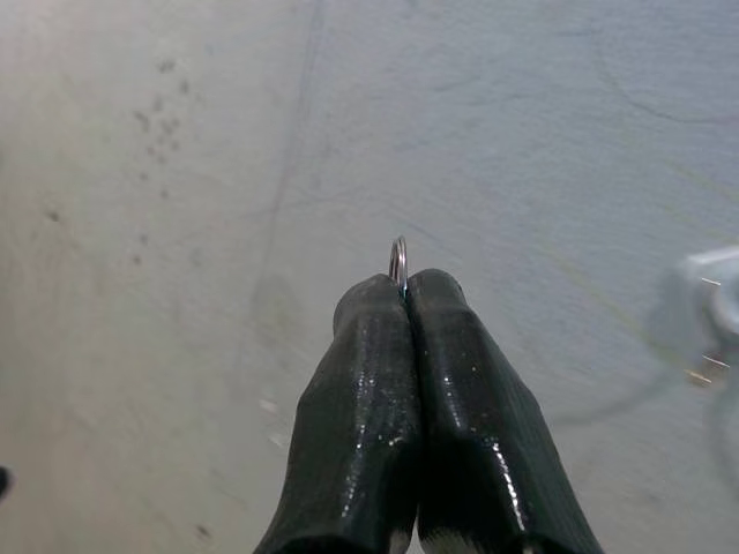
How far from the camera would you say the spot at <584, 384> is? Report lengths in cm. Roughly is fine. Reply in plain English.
Roughly 22 cm.

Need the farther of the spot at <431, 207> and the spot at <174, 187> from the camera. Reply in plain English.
The farther one is the spot at <174, 187>.

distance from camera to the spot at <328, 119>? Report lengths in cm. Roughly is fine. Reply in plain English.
I'd estimate 31 cm.

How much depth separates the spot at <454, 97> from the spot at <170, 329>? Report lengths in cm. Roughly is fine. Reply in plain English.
by 18 cm

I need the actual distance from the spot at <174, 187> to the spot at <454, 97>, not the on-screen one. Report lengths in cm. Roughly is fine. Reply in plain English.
Somewhere around 28 cm.

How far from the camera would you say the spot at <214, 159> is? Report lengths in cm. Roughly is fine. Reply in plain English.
Roughly 39 cm.

